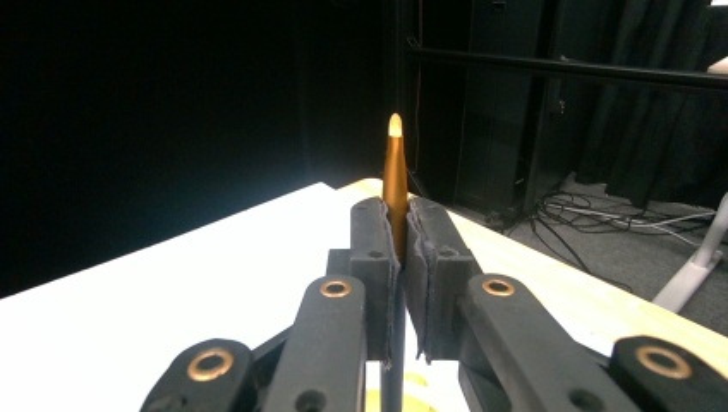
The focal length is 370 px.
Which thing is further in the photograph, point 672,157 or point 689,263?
point 672,157

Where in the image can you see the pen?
(395, 181)

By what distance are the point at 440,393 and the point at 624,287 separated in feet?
4.531

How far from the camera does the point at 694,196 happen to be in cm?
166.0

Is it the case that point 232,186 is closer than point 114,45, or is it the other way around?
point 114,45

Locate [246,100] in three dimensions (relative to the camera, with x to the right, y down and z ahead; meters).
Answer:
(-0.298, -0.269, 0.950)

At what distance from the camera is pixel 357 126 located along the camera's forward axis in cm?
126.5

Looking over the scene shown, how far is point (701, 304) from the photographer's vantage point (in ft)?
4.033

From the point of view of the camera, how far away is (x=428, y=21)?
4.167ft

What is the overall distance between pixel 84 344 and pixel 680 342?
1.682ft

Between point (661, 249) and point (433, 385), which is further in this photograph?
point (661, 249)

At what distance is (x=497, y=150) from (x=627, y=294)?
3.919ft

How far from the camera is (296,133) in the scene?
1.095m

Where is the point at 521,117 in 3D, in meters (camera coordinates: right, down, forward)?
(0.585, -0.327, 1.381)

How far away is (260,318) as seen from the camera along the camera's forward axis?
13.27 inches

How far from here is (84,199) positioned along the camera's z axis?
30.33 inches

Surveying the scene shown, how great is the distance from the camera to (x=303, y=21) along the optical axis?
0.989m

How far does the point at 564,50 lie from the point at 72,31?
4.569ft
